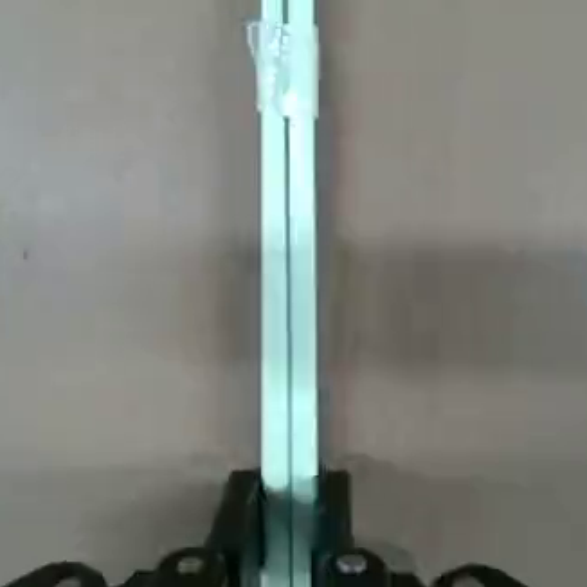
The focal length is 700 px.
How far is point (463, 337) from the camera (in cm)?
17.3
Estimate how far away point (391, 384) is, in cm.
17.3
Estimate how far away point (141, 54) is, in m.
0.17
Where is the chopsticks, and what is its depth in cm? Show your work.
Position in the image: (287, 202)
Endpoints: (261, 310), (317, 310)
Apparent span = 317 - 261 = 56 px
Actual span ~ 1.2 cm
Depth = focal length * actual span / apparent span = 700 * 1.2 / 56 = 15.0 cm
